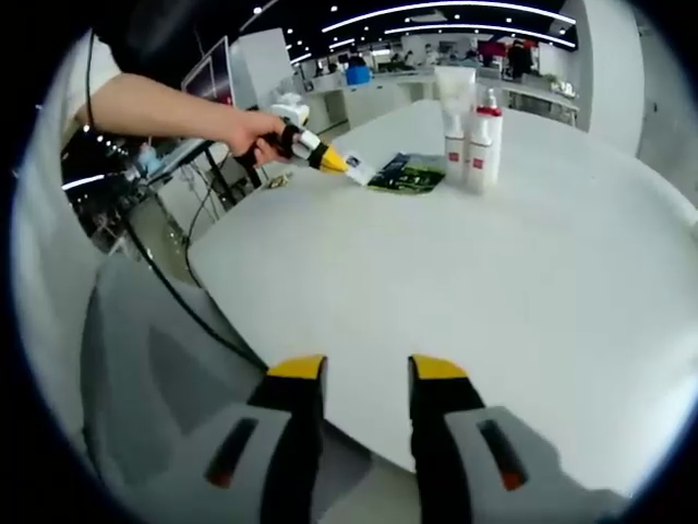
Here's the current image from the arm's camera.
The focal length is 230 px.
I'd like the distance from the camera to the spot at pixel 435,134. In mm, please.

504

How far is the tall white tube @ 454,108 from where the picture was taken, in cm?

25.9

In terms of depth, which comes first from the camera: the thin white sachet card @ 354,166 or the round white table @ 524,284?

round white table

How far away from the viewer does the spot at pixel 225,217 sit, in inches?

16.8

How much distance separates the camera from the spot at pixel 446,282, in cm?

21.6

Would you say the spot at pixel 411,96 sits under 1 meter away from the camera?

no

